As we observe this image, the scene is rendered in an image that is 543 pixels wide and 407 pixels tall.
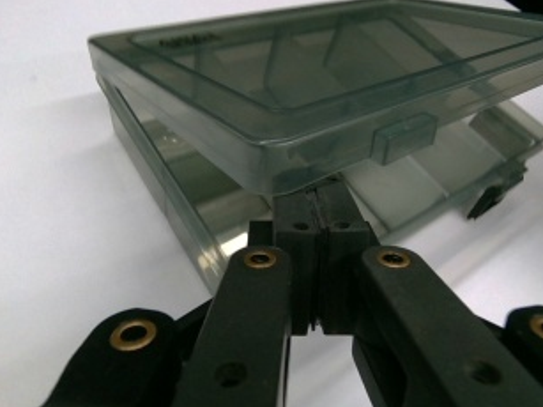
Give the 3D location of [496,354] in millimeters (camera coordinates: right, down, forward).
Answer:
(30, 20, 51)

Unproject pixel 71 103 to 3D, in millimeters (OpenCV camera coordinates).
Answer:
(-105, -53, 203)

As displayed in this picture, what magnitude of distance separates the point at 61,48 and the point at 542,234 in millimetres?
301

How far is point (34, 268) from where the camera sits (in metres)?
0.150

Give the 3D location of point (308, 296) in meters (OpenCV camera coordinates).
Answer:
(0.008, 0.020, 0.081)

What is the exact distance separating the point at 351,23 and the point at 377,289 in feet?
0.663

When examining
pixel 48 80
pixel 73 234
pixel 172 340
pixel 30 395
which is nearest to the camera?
pixel 172 340

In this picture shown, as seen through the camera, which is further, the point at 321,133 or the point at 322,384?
the point at 322,384

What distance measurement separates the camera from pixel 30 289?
0.477 feet

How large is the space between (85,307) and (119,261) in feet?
0.071

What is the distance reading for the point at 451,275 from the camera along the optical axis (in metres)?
0.188

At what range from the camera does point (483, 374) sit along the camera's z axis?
50mm

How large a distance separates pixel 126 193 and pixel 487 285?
7.12 inches

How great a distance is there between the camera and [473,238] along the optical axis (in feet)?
0.674

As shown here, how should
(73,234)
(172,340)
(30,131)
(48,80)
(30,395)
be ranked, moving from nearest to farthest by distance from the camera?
1. (172,340)
2. (30,395)
3. (73,234)
4. (30,131)
5. (48,80)

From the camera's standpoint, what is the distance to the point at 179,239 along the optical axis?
167mm

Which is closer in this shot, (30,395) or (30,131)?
(30,395)

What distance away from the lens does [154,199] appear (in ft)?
0.575

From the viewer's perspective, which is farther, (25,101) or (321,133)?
(25,101)

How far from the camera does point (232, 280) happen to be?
0.224 ft

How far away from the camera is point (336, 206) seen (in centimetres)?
8.5

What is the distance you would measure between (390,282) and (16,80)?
223 mm

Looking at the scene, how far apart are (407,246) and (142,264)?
0.126 m
